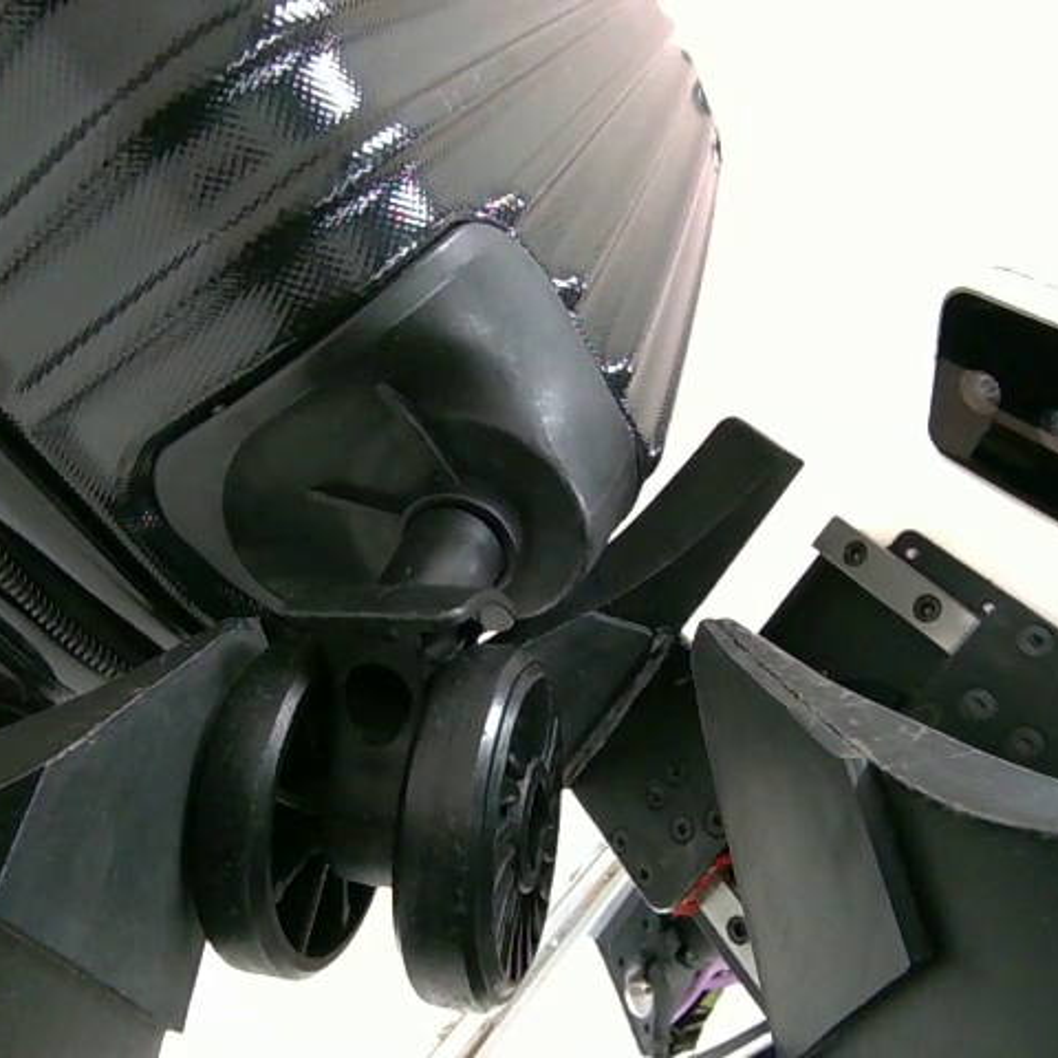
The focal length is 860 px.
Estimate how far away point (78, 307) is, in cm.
12.7
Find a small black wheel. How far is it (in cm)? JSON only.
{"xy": [477, 827], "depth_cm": 11.1}
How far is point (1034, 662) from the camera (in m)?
0.157
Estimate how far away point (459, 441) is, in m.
0.136
